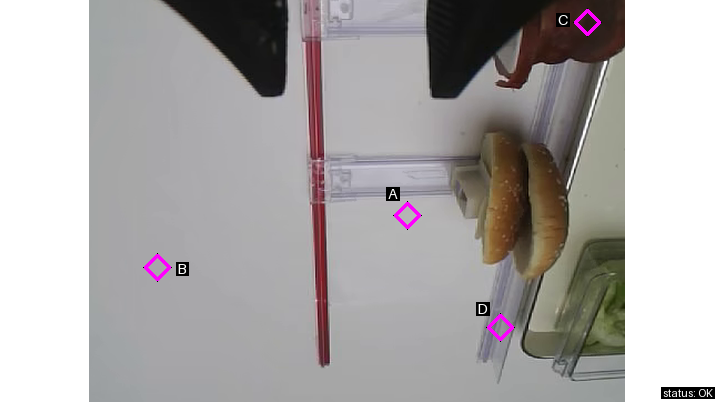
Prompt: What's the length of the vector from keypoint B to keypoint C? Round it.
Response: 37 centimetres

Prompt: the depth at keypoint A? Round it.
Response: 44 centimetres

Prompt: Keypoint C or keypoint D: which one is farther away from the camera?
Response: keypoint D

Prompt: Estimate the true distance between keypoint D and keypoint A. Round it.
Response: 18 centimetres

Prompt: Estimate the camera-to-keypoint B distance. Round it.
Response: 46 centimetres

